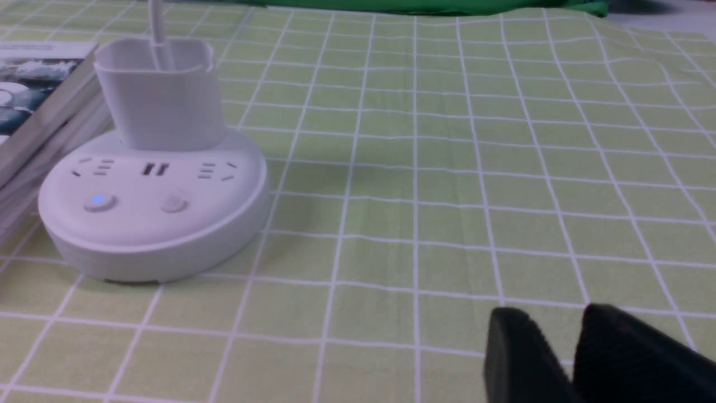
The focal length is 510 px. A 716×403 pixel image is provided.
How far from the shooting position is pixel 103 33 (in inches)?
21.94

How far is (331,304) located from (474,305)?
0.080 metres

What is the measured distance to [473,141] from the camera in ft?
1.344

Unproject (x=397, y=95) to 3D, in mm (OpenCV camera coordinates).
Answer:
(27, -105, 463)

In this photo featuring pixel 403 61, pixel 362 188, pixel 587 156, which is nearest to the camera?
pixel 362 188

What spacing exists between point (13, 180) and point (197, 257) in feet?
0.505

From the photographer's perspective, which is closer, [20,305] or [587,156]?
[20,305]

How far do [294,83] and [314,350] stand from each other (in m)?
0.291

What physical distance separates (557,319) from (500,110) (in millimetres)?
225

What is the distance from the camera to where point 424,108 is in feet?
1.466

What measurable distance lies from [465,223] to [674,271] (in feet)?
0.421

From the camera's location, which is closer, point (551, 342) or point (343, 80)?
point (551, 342)

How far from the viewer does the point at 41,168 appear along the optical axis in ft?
1.166

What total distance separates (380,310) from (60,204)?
0.193m

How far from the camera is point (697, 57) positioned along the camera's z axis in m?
0.545

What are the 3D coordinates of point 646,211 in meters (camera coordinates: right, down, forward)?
(0.191, 0.000, 0.351)

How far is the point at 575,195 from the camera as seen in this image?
0.362 metres

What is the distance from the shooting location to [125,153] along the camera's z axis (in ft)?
1.083

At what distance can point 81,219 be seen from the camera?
0.930 feet

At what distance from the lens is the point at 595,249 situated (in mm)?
322

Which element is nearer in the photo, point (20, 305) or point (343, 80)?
point (20, 305)

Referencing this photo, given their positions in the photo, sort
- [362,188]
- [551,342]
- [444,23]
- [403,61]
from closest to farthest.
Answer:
[551,342], [362,188], [403,61], [444,23]

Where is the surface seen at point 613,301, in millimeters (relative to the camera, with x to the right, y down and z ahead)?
(140, 52, 291)
